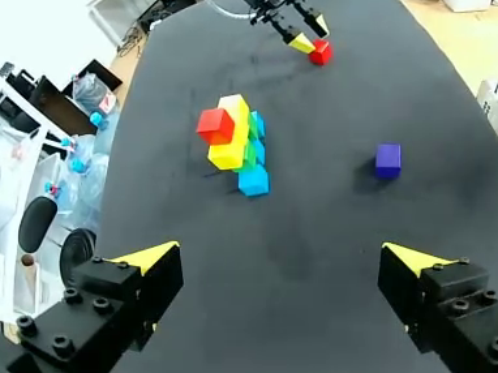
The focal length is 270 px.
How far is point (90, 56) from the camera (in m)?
2.229
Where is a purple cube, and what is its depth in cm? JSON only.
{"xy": [389, 154], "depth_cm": 30.8}
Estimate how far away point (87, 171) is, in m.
1.087
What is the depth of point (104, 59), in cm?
243.8
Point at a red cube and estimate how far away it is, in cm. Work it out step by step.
Pixel: (215, 127)
Opposite edges: (197, 127), (234, 127)
Size in pixels = 234 - 197 = 37 px
Physical size: about 4.1 cm
Distance from the camera = focal length * physical size / size in pixels = 270 * 4.1 / 37 = 29.9 cm
